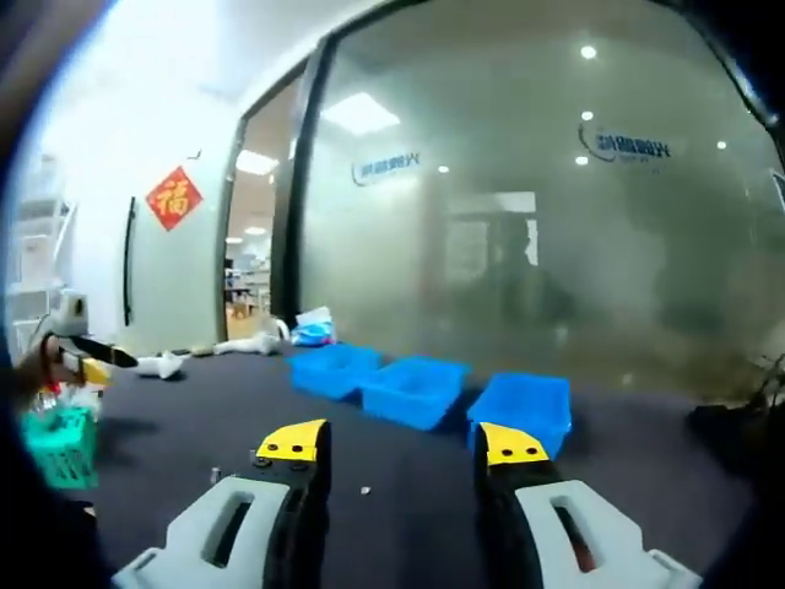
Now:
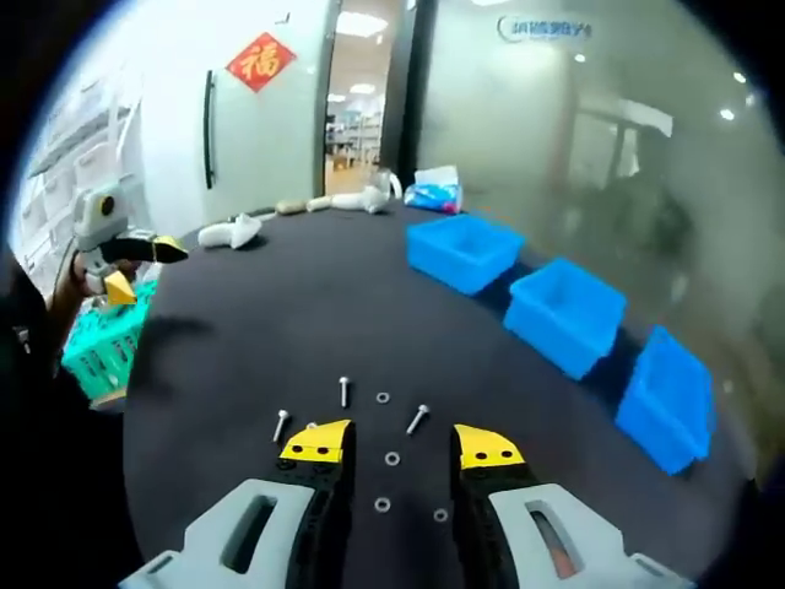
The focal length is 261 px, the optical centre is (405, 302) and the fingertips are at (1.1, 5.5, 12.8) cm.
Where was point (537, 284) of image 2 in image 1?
[387, 377]
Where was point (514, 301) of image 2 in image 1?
[366, 391]
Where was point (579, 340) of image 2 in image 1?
[425, 403]
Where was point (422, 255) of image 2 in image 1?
[302, 377]
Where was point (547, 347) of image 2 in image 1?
[399, 416]
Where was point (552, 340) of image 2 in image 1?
[399, 409]
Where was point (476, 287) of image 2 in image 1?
[346, 391]
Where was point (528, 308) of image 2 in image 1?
[381, 394]
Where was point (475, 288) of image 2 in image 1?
[344, 392]
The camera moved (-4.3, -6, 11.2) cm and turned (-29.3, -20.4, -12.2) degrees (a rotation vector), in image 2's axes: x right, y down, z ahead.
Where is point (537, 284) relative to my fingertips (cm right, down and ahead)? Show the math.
Same point in image 1: (387, 377)
Lens distortion: too large to triangulate
Depth by eye: about 28.4 cm
Right of the camera: about 15.9 cm
Down from the camera: about -2.2 cm
Offset = (right, down, depth) - fingertips = (15.9, -2.2, 28.4) - (1.1, 5.5, 12.8) = (14.8, -7.7, 15.6) cm
Would closing now pinch that exact spot? no
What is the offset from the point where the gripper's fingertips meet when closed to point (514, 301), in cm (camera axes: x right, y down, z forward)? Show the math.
Same point in image 1: (366, 391)
Lens distortion: too large to triangulate
Depth by eye: about 25.2 cm
Right of the camera: about 11.2 cm
Down from the camera: about -0.1 cm
Offset = (right, down, depth) - fingertips = (11.2, -0.1, 25.2) - (1.1, 5.5, 12.8) = (10.1, -5.6, 12.4) cm
Would closing now pinch that exact spot? no
